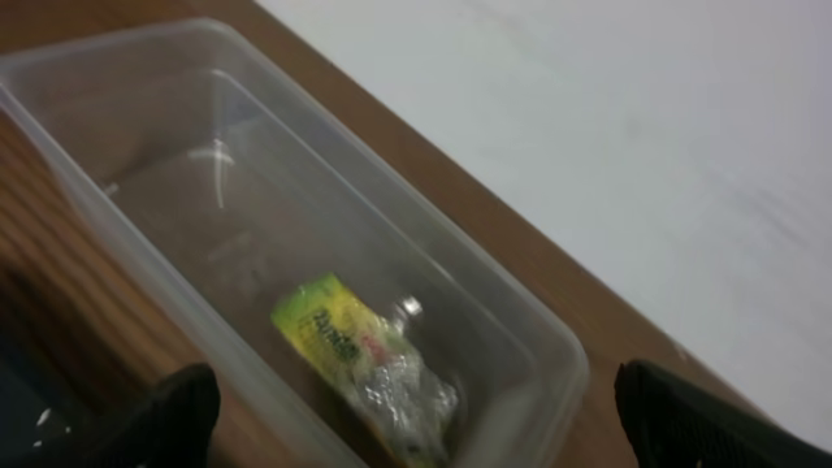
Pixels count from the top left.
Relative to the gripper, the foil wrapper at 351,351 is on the left.
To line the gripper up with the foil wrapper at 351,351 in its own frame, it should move 2 inches to the left and 4 inches down.
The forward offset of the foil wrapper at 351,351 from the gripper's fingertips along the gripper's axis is 5 inches.
